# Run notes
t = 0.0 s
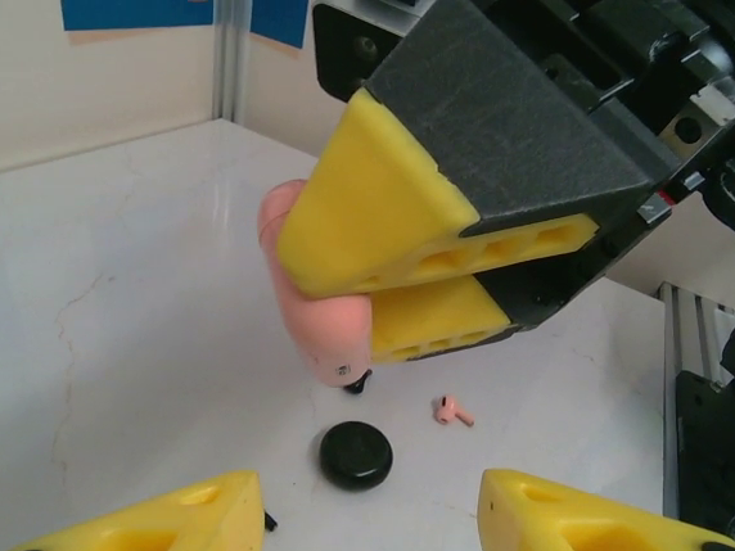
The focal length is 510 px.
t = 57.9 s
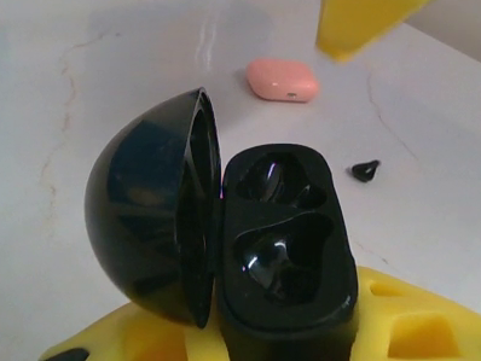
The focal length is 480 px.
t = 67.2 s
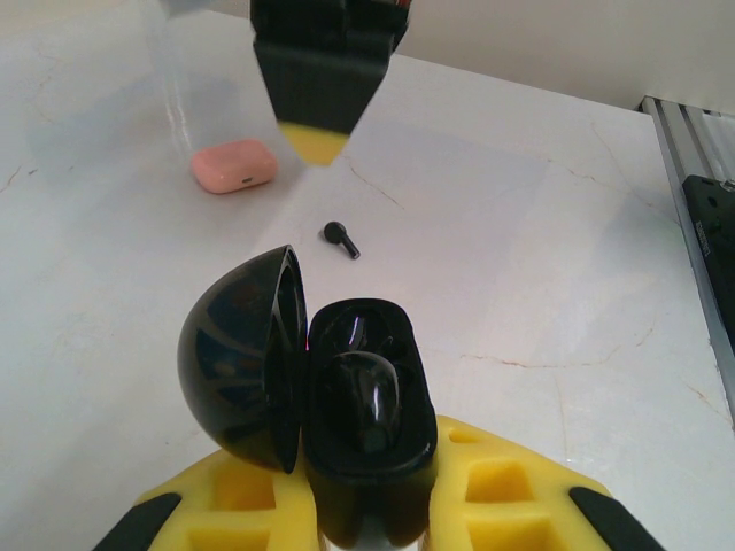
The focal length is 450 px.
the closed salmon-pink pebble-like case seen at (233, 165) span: 0.061m
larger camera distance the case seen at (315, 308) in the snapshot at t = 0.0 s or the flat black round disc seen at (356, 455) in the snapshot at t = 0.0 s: the flat black round disc
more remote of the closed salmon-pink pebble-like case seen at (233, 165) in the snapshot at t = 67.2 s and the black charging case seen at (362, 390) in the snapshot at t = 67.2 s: the closed salmon-pink pebble-like case
